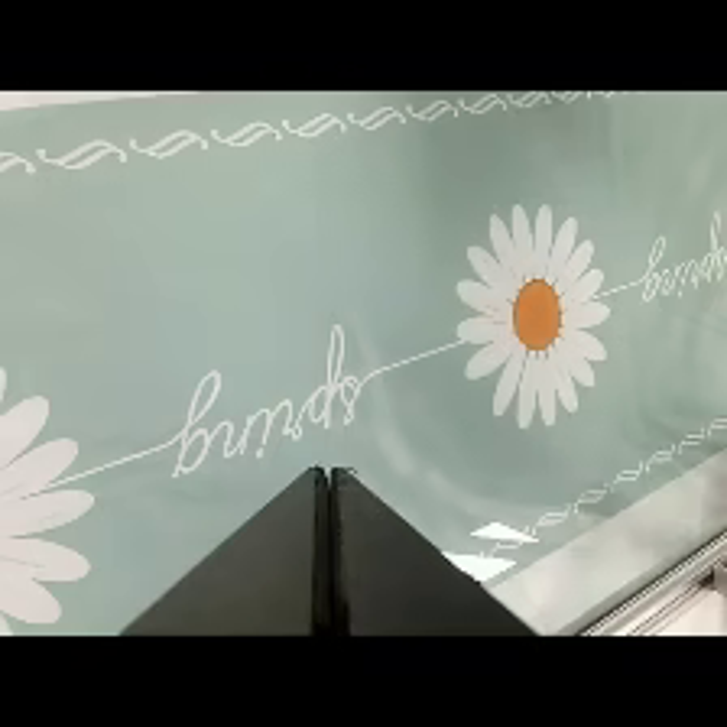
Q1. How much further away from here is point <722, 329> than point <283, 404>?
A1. 205 mm

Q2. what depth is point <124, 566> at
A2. 308 mm

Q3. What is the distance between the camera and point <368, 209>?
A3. 370 mm

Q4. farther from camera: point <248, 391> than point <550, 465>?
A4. No

